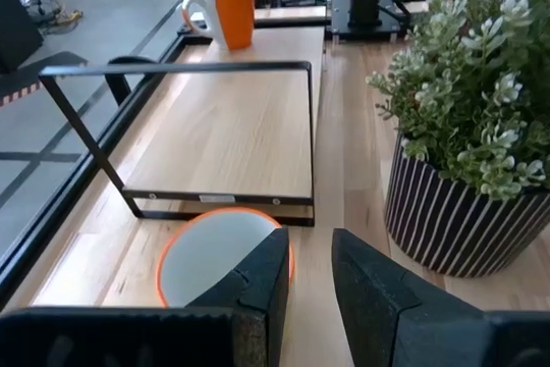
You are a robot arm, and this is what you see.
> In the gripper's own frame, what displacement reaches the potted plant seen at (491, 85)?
Right: 110 mm, up: 46 mm and forward: 102 mm
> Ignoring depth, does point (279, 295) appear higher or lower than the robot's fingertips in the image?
Lower
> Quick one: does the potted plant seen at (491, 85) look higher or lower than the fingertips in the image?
Higher
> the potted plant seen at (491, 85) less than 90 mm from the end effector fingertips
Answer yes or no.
No
